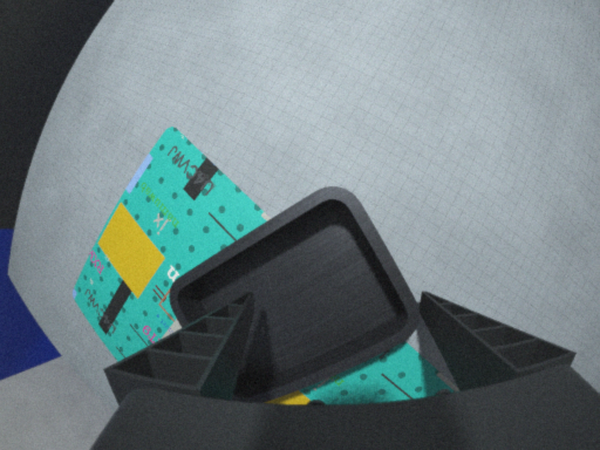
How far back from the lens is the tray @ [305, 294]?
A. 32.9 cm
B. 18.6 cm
B.
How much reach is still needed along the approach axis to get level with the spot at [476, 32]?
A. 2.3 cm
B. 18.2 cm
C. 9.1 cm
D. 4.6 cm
D.
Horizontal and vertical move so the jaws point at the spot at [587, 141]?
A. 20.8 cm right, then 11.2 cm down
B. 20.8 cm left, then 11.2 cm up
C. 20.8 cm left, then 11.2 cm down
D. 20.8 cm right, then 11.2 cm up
D.
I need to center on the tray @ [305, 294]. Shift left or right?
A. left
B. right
A.
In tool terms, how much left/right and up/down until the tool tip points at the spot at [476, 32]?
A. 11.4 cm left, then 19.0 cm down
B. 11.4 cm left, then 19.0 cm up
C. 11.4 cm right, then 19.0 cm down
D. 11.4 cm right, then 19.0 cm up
D.
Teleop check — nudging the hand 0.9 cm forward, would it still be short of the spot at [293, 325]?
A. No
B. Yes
B.
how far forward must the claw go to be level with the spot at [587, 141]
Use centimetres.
1.3 cm
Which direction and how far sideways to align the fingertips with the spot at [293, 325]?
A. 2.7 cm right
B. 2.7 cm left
B.
